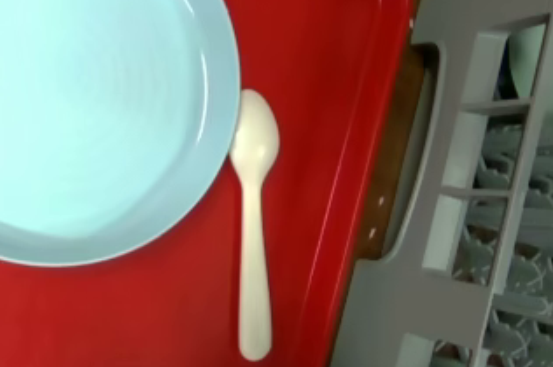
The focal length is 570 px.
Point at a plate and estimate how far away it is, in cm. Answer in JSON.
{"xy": [35, 55], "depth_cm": 27.6}
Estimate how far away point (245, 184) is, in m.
0.329
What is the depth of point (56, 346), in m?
0.291
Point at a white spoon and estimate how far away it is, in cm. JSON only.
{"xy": [256, 130], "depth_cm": 32.5}
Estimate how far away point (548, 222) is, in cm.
33.5
